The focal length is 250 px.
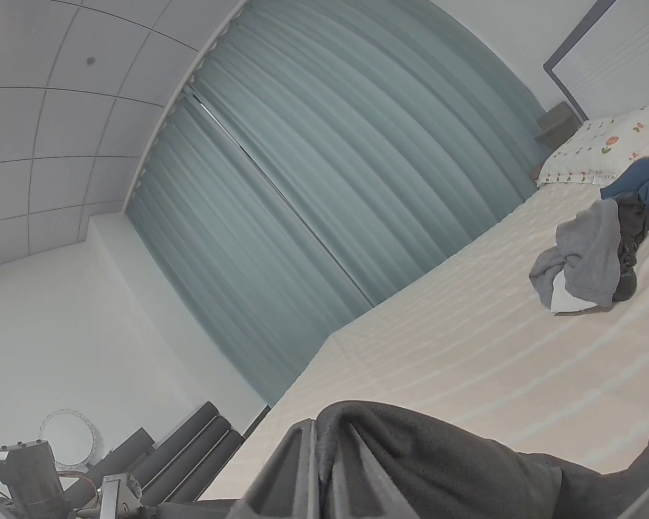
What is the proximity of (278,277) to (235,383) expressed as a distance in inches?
52.43

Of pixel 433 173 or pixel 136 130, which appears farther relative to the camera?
pixel 136 130

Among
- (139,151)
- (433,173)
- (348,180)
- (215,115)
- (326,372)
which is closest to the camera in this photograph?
(326,372)

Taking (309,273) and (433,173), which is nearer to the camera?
(433,173)

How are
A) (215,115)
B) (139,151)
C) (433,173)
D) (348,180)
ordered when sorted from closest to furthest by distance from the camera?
(433,173) → (348,180) → (215,115) → (139,151)

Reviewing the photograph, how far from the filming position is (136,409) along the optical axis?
1707 mm

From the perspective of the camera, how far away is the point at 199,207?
209.6 centimetres

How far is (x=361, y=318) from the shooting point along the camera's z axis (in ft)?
4.656

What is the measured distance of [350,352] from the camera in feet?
3.354

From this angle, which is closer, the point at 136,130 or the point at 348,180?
the point at 348,180

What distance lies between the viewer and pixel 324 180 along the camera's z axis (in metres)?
1.671

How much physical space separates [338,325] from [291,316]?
1.331 ft

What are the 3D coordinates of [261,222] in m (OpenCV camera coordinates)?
(-0.485, -0.290, 1.903)

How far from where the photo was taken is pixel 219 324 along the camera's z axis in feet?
7.627

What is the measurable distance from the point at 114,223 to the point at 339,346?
2876 millimetres

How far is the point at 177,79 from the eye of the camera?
1796 millimetres

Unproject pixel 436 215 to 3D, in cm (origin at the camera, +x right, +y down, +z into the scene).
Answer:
(69.2, -28.1, 147.3)

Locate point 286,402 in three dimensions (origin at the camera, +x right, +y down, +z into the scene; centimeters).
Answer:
(-16.2, 61.2, 95.1)

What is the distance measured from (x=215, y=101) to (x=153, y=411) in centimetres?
288.4

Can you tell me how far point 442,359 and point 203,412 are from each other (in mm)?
2282

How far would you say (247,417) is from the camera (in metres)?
2.156

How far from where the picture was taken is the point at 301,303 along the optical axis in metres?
1.931

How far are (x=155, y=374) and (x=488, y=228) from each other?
3.133 meters
